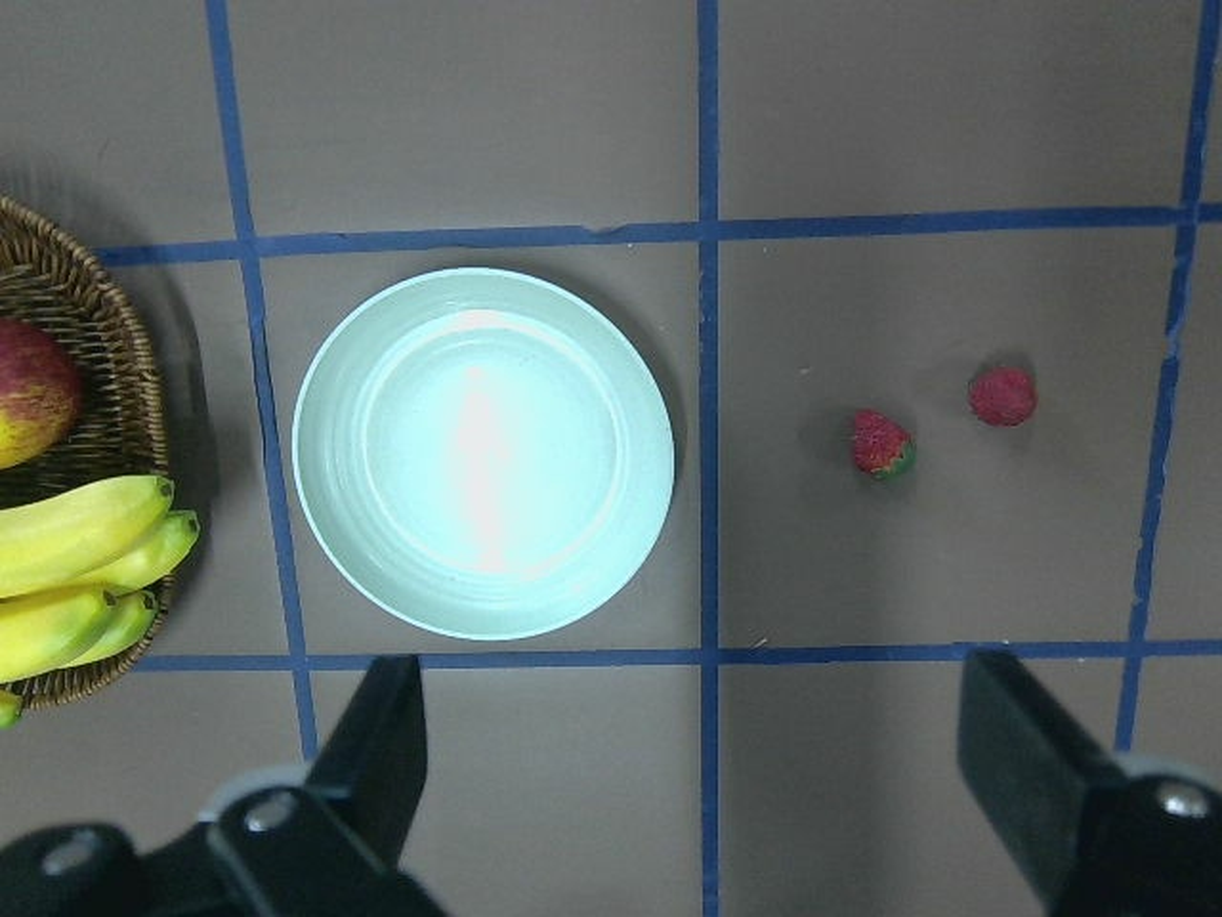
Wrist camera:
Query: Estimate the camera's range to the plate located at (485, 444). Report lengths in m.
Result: ~0.475m
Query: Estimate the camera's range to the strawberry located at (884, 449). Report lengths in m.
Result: ~0.448m
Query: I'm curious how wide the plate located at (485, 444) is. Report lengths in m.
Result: ~0.196m
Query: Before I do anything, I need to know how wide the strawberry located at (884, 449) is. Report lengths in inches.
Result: ~1.1in
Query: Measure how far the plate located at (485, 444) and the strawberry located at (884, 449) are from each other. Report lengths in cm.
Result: ~20.6cm
